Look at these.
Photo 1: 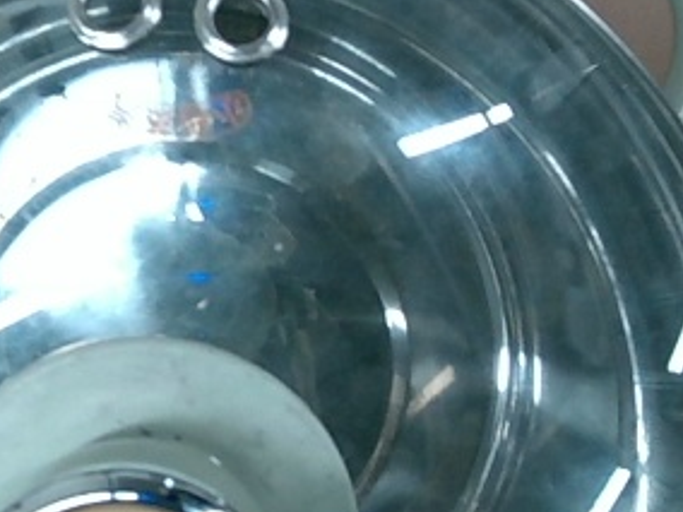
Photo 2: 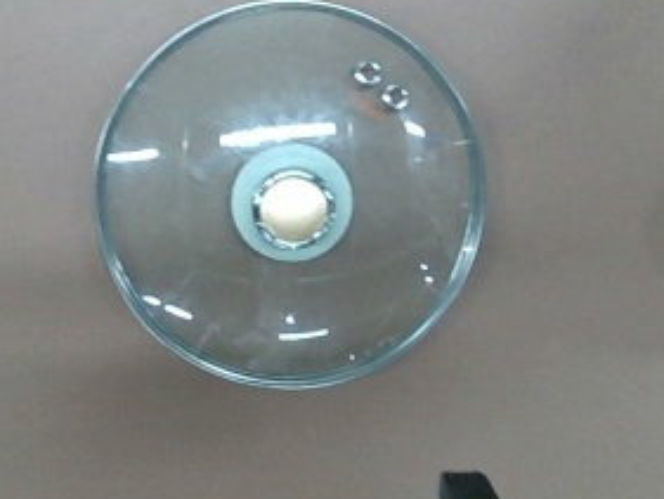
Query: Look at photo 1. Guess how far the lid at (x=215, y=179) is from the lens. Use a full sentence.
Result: As far as I can tell, the lid at (x=215, y=179) is 19.3 centimetres from the camera.
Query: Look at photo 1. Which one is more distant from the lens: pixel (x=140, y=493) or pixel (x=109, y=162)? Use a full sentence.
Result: Depth comparison of pixel (x=140, y=493) and pixel (x=109, y=162): the farther is pixel (x=109, y=162).
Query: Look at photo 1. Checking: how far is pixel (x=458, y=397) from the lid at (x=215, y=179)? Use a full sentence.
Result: The vector from pixel (x=458, y=397) to the lid at (x=215, y=179) has a length of 6.9 centimetres.
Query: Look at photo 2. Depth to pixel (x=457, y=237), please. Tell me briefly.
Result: The distance from the camera to pixel (x=457, y=237) is 57.6 centimetres.
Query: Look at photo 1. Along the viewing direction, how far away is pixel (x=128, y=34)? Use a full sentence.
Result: As far as I can tell, pixel (x=128, y=34) is 18.3 centimetres from the camera.
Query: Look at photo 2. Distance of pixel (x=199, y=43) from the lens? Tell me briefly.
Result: Pixel (x=199, y=43) has a depth from the camera of 53.7 centimetres.
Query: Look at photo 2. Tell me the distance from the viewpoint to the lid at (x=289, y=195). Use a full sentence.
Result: The lid at (x=289, y=195) has a depth from the camera of 50.3 centimetres.
